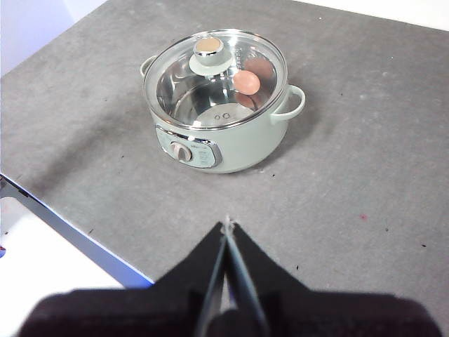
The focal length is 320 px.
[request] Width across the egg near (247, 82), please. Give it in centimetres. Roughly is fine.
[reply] roughly 5 cm
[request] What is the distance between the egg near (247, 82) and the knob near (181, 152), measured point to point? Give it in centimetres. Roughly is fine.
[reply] They're about 19 cm apart.
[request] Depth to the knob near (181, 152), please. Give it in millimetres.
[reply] The depth is 509 mm.
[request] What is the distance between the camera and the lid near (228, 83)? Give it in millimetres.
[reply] Roughly 614 mm from the viewpoint.
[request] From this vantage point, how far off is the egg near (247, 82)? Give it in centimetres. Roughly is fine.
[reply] Roughly 59 cm from the viewpoint.
